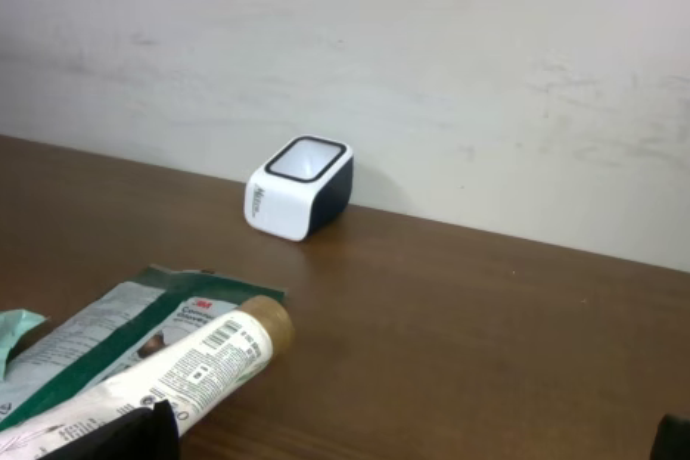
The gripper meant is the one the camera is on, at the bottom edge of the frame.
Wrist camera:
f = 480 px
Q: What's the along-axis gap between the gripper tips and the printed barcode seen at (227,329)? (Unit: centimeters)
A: About 20.8 cm along the axis.
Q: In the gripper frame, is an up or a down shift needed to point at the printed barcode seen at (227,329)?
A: Go down.
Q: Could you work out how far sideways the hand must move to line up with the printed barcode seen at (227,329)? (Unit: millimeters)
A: About 122 mm to the left, I think.
